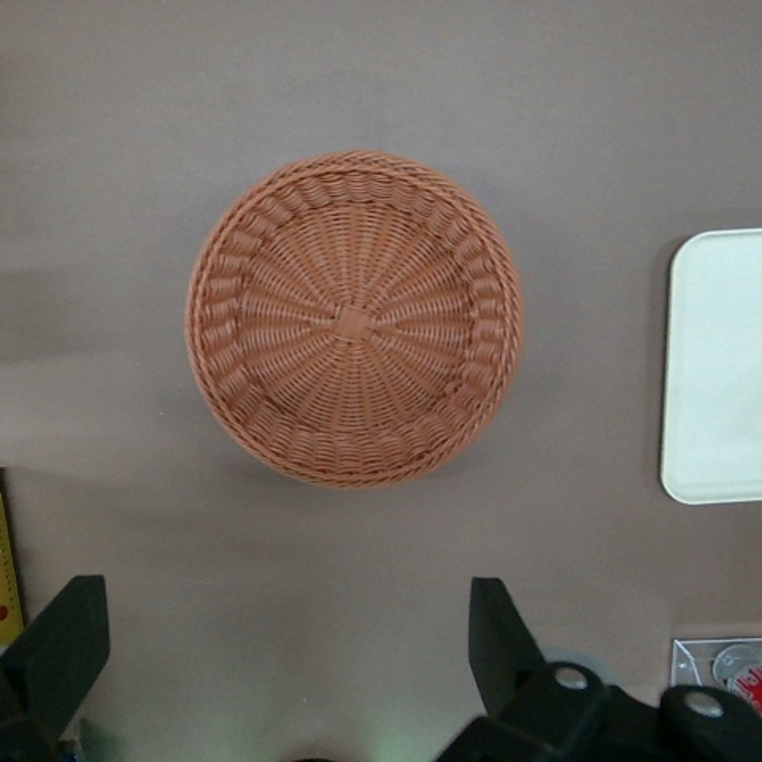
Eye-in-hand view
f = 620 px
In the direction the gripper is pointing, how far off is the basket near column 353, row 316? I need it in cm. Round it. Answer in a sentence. The gripper's remaining advance to be level with the basket near column 353, row 316 is 43 cm.
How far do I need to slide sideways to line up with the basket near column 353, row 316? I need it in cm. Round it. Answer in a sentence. The left/right gap between the gripper fingers and the basket near column 353, row 316 measures 3 cm right.
